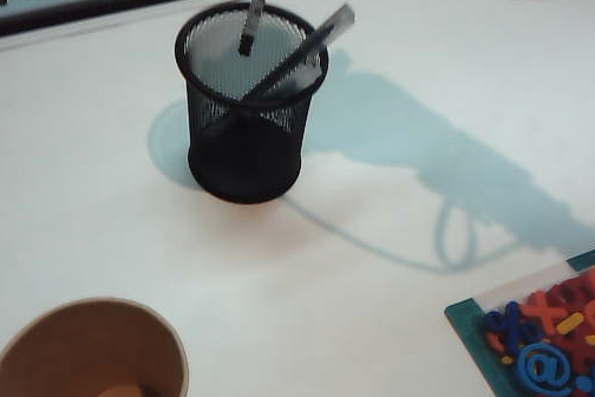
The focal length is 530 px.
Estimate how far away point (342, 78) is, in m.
0.457
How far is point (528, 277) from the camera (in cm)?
37.0
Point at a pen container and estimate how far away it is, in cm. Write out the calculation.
Position in the image: (248, 112)
Opposite edges: (188, 102), (309, 102)
Apparent size = 309 − 188 = 121 px
Physical size ≈ 7.3 cm
Depth = focal length × physical size / apparent size = 530 × 7.3 / 121 = 32.0 cm
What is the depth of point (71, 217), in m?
0.357
